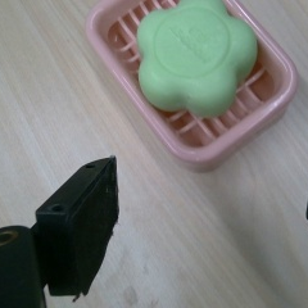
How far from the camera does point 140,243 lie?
0.179 m

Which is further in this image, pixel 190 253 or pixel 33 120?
pixel 33 120

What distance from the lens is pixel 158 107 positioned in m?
0.153

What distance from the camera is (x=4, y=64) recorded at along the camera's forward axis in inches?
8.74

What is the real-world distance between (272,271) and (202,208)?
0.183ft

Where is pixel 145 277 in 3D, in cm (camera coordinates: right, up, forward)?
(-0.5, -7.7, 17.5)

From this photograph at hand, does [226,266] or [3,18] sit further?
[3,18]

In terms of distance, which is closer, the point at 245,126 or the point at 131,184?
the point at 245,126

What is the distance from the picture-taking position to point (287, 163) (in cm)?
16.6

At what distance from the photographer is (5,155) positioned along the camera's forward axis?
0.209 m

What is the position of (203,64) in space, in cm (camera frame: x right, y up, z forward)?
(2.4, 4.3, 13.4)

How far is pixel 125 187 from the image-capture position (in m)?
0.186

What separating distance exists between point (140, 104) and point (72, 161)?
0.070 meters

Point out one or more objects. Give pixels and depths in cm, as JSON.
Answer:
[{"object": "green flower-shaped soap", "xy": [197, 54], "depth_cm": 13.5}, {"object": "pink slatted dish", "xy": [274, 101], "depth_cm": 14.4}]

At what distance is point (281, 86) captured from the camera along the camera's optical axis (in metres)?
0.146

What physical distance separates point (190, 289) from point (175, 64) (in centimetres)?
13.1

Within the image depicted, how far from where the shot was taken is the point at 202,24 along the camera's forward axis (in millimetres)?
137

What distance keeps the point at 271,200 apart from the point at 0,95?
20.5 cm
